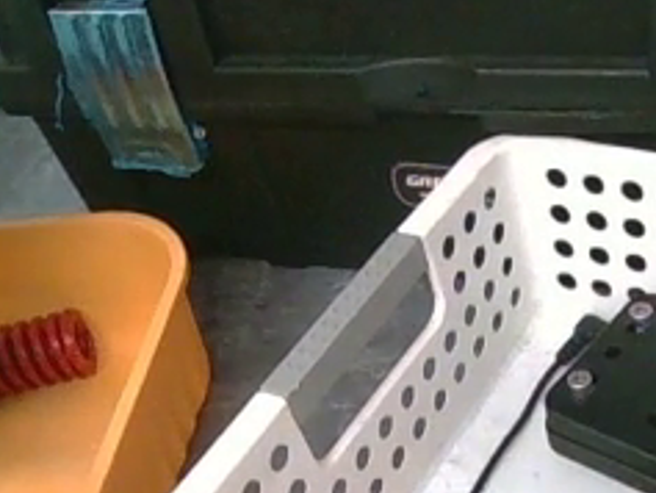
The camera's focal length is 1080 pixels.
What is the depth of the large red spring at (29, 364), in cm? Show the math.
True size ≈ 2.9 cm
Endpoints: (19, 323), (36, 390)
Size in pixels = √((36 - 19)² + (390 - 323)²) = 69 px
Depth = focal length · true size / size in pixels = 1080 · 2.9 / 69 = 45.4 cm
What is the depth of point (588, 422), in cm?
35.8
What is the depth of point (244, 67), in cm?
38.4
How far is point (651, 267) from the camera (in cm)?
39.2
